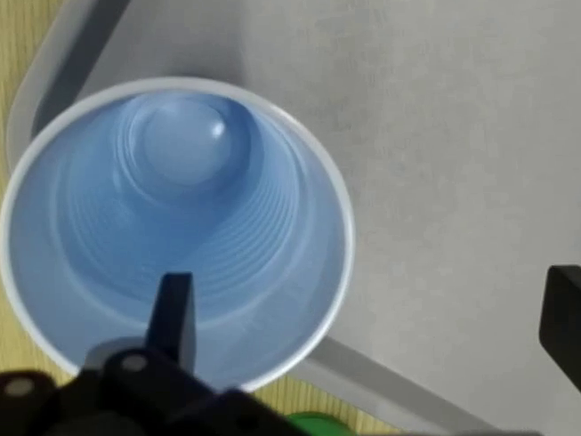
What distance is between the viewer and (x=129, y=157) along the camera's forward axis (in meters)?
0.278

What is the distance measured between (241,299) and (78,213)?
6.2cm

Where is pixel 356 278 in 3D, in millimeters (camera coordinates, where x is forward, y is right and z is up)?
(314, 31, -29)

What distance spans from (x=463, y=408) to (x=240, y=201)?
175 millimetres

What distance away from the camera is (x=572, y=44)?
0.285 metres

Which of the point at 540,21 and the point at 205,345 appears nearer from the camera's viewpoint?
the point at 205,345

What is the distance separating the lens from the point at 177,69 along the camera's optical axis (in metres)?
0.268

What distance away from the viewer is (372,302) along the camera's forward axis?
0.321 metres

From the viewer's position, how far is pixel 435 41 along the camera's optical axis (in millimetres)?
277

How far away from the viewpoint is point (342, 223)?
173mm

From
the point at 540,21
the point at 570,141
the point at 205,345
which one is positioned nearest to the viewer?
the point at 205,345

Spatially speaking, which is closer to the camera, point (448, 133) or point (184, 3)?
point (184, 3)

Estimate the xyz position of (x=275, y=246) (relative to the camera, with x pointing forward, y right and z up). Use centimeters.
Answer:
(22.8, -0.5, -1.0)

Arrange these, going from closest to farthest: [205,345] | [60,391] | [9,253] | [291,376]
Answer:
[60,391] < [9,253] < [205,345] < [291,376]

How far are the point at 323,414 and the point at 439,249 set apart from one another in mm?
107

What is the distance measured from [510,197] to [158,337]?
0.225 meters

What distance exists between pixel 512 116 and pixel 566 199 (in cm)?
5.1

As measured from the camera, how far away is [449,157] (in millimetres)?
297

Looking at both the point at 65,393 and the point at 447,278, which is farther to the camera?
the point at 447,278

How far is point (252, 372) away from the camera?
7.35 inches

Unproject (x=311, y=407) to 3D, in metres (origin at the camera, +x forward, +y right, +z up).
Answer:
(0.341, 0.011, -0.100)

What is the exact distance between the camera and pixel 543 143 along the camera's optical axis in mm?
300

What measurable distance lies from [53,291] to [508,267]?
0.221 meters
